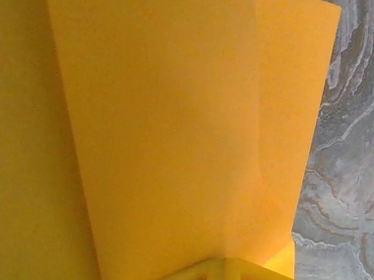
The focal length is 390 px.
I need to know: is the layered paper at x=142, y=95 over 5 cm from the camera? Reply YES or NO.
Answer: YES.
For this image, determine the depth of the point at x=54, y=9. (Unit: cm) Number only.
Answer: 5.4
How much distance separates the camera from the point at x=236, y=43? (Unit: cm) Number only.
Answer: 7.5
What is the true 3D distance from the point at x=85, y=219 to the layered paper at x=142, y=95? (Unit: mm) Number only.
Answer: 24
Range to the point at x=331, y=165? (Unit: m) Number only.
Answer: 0.111
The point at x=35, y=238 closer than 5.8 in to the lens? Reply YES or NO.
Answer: YES.
